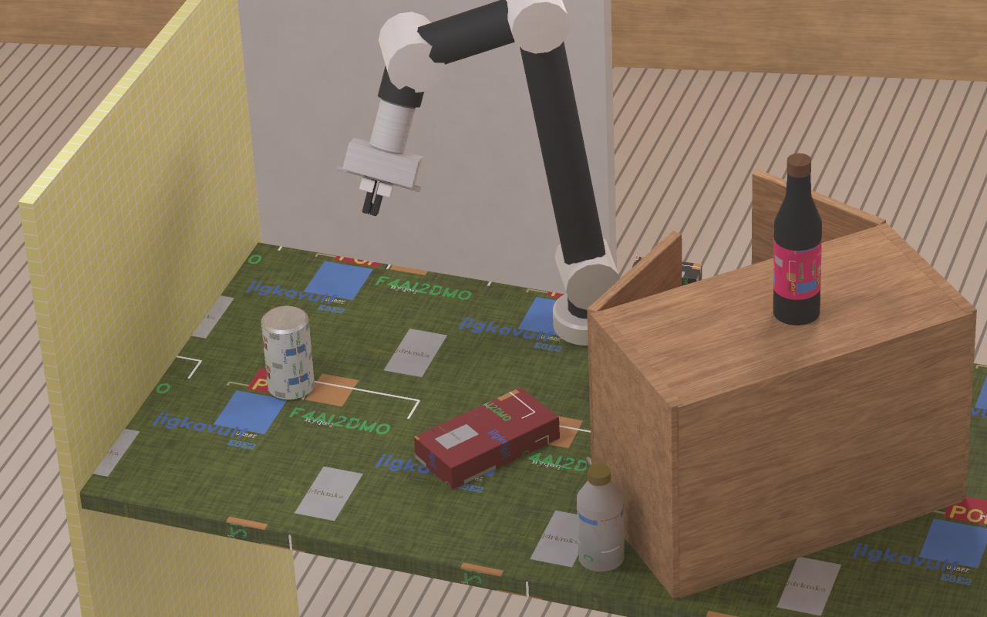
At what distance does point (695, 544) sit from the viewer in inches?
159.71

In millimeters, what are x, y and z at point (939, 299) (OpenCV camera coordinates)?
(572, -11, 4080)

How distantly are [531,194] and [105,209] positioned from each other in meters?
1.565

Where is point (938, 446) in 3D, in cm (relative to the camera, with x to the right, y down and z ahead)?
(58.1, 18.1, 415.7)

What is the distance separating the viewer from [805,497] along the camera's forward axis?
409.9cm

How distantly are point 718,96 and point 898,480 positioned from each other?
255.5cm

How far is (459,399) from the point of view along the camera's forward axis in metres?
4.460

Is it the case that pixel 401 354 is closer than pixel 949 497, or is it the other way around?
pixel 949 497

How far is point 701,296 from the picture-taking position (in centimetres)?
410.7

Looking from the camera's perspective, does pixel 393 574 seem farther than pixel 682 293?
Yes

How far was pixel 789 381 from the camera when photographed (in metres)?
3.977

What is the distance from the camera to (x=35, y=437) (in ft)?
18.918

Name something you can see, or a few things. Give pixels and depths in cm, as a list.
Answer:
- box [486,437]: 432.6 cm

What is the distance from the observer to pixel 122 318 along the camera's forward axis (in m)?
4.367

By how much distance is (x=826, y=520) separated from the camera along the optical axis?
4.137m

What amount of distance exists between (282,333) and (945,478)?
931 mm

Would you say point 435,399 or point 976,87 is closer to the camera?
point 435,399

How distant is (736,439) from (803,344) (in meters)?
0.149
